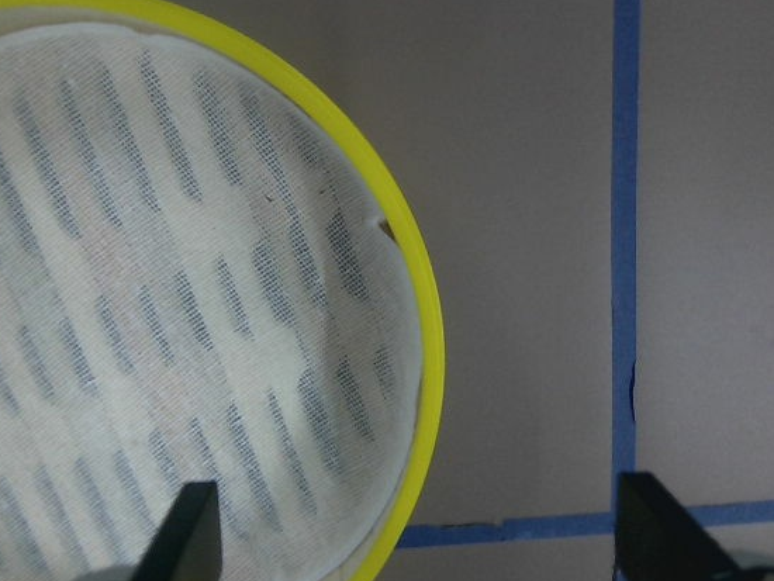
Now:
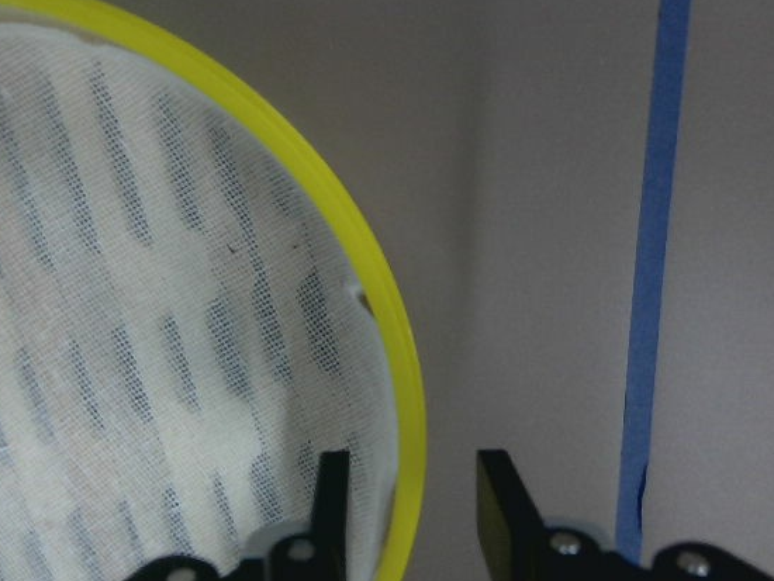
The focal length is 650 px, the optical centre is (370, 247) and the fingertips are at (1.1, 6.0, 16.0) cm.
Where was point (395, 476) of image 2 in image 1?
[421, 373]
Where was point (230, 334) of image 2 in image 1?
[273, 270]
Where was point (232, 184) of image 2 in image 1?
[266, 144]
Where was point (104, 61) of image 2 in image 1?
[153, 48]
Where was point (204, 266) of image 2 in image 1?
[247, 214]
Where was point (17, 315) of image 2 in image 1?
[95, 268]
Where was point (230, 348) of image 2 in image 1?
[274, 282]
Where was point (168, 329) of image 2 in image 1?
[221, 270]
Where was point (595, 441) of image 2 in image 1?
[589, 345]
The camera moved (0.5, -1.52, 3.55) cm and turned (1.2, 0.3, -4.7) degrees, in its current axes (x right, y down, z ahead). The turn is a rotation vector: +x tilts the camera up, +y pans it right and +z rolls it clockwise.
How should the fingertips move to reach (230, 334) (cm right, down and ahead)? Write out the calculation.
In image 1: (273, 270)
Lens distortion: small
Without the rotation = (273, 270) rotated by (-1.2, -0.3, 4.7) degrees = (267, 275)
Parallax in y = 275 - 334 = -59 px
Pixels from centre = 275 - 247 = 28 px
Depth = (focal length * move down - pixels from centre * move ahead) / parallax = (650 * (-1.52) - 28 * 3.55) / (-59) = (-988 - 99.4) / (-59) = -1087.4 / (-59) = 18.4 cm
Right of the camera = (x - centre x) * depth / focal length = (230 - 370) * 18.4 / 650 = -4.0 cm
Down from the camera = (y - centre y) * depth / focal length = (334 - 247) * 18.4 / 650 = 2.5 cm
Offset = (right, down, depth) - fingertips = (-4.0, 2.5, 18.4) - (1.1, 6.0, 16.0) = (-5.1, -3.5, 2.4) cm
Would the fingertips close on that exact spot? no
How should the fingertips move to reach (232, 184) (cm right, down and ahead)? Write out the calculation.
In image 1: (266, 144)
Lens distortion: small
Without the rotation = (266, 144) rotated by (-1.2, -0.3, 4.7) degrees = (271, 150)
Parallax in x = 271 - 232 = 39 px
Pixels from centre = 271 - 370 = -99 px
Depth = (focal length * move right - pixels from centre * move ahead) / parallax = (650 * 0.5 - (-99) * 3.55) / 39 = (325 - (-351.45)) / 39 = 676.45 / 39 = 17.3 cm
Right of the camera = (x - centre x) * depth / focal length = (232 - 370) * 17.3 / 650 = -3.7 cm
Down from the camera = (y - centre y) * depth / focal length = (184 - 247) * 17.3 / 650 = -1.7 cm
Offset = (right, down, depth) - fingertips = (-3.7, -1.7, 17.3) - (1.1, 6.0, 16.0) = (-4.8, -7.7, 1.3) cm
Would the fingertips close on that exact spot? no
